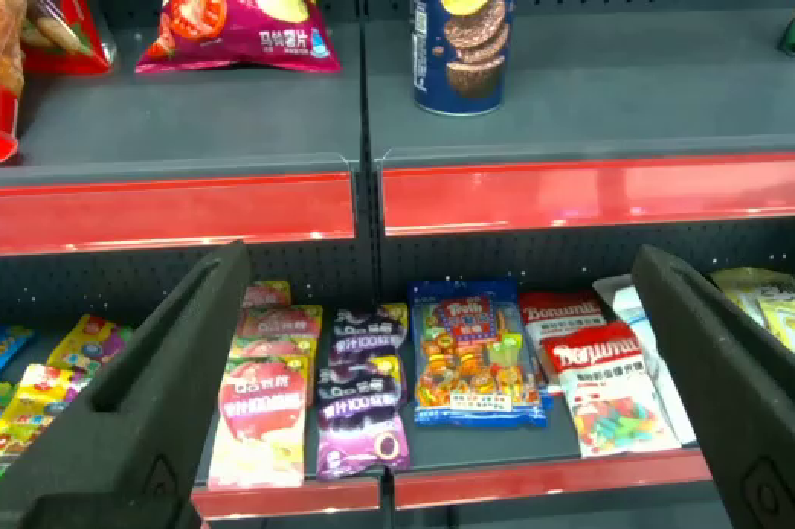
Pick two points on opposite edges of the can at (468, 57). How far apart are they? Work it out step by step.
True size ≈ 6.1 cm
Opposite edges: (414, 57), (507, 57)
Size in the image = 507 - 414 = 93 px
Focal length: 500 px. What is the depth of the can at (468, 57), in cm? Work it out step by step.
Depth = focal length × true size / size in the image = 500 × 6.1 / 93 = 32.8 cm
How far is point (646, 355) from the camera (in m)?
0.65
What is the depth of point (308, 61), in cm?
39.8
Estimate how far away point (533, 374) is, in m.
0.63
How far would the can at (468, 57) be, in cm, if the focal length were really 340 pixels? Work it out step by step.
Depth = focal length × true size / size in the image = 340 × 6.1 / 93 = 22.3 cm
